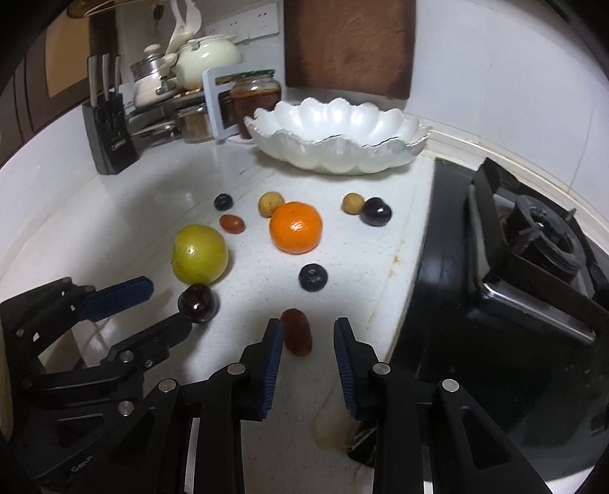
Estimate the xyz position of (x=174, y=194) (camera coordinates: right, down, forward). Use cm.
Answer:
(-19.2, -9.7, 29.2)

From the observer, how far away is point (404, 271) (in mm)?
185

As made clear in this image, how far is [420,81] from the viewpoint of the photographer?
0.307 metres

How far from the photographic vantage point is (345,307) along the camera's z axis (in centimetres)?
16.4

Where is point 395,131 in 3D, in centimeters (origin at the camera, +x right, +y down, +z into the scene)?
(15.8, -23.6, 35.6)

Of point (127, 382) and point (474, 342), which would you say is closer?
point (127, 382)

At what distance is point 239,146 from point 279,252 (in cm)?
31.3

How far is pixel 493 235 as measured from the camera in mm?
152

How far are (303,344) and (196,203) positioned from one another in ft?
0.747

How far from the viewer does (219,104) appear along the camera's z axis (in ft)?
1.190

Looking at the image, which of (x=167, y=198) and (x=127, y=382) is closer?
(x=127, y=382)

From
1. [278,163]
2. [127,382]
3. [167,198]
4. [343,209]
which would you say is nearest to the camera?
[127,382]

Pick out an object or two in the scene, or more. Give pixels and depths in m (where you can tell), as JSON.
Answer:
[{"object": "round orange tangerine", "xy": [296, 227], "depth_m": 0.183}, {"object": "black gas stove", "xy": [514, 266]}, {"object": "small oblong reddish-brown fruit", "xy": [297, 331], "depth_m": 0.138}, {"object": "white scalloped ceramic bowl", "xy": [339, 152], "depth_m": 0.230}, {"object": "dark blueberry", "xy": [313, 277], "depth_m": 0.169}]

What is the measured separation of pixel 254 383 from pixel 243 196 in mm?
241

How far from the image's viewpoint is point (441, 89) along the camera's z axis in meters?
0.296

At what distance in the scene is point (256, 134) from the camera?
0.260 meters

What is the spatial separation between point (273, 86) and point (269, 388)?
1.521ft

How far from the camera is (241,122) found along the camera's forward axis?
1.277ft
